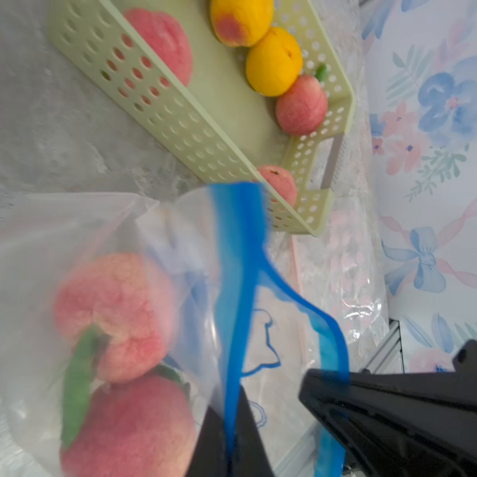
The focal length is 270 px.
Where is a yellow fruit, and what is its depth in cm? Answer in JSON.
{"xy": [273, 60], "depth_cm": 29.8}
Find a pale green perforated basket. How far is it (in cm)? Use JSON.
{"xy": [228, 116], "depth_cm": 31.4}
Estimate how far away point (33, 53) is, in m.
0.19
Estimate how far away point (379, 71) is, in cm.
60.3
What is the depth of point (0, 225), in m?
0.18
